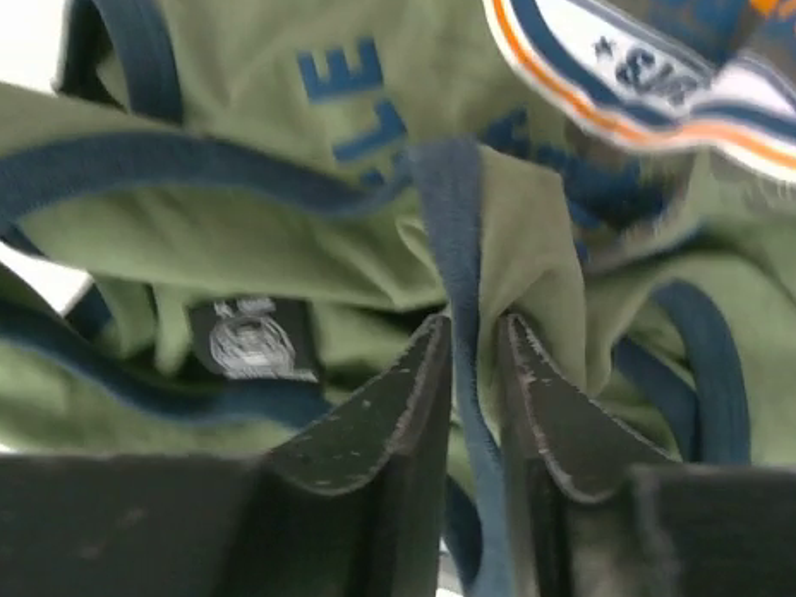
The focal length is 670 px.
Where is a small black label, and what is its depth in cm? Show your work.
Position in the image: (247, 338)
Edge pixels: (193, 334), (313, 341)
Span in pixels = √((313 - 193)² + (341 - 334)²) = 120 px
Actual span ≈ 4.0 cm
Depth = focal length · actual span / span in pixels = 670 · 4.0 / 120 = 22.3 cm
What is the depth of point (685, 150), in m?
0.179
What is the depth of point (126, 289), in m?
0.226
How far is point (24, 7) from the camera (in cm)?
27.4
